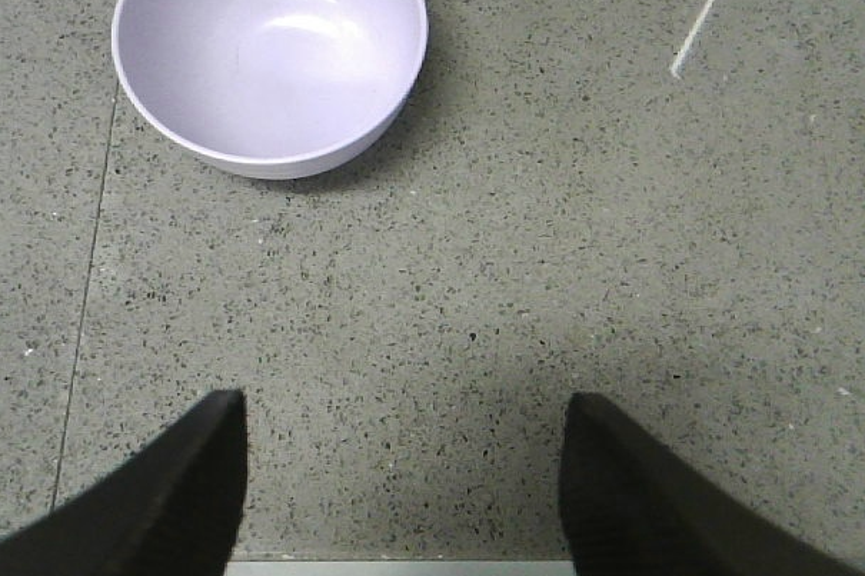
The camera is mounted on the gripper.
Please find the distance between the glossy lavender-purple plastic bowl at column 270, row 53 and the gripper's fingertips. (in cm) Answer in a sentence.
Distance from the claw tips to the glossy lavender-purple plastic bowl at column 270, row 53 is estimated at 27.6 cm.

